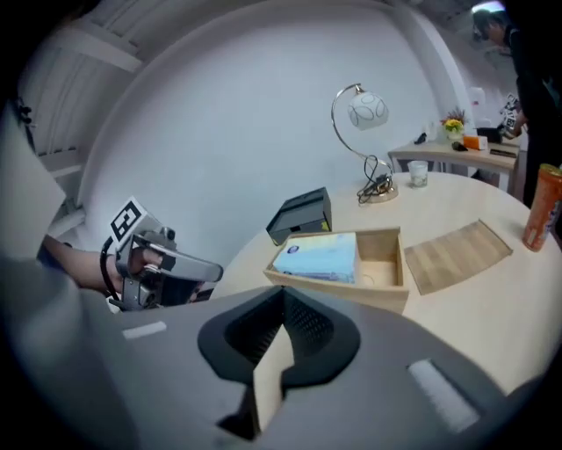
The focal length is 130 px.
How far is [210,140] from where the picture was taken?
2.783 ft

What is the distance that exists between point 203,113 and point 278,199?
941mm

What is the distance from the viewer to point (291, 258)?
0.726ft

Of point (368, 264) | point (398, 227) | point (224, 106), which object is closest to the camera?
point (398, 227)

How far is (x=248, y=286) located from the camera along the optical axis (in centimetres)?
35.2

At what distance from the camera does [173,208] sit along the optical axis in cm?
95.7

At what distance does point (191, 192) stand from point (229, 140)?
0.504 meters

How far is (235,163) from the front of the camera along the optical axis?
909 mm

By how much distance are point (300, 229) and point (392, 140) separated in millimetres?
1267

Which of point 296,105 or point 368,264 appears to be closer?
point 368,264

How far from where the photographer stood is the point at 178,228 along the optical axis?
1.002 m

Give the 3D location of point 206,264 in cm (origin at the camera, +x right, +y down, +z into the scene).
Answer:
(-9.6, 5.3, 15.2)

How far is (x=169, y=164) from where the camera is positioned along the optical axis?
34.27 inches

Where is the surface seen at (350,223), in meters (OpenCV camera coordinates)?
(0.208, 0.002, 0.375)

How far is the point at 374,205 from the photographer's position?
394 millimetres

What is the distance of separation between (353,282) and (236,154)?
3.398ft

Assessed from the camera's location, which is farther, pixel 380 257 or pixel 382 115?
pixel 382 115
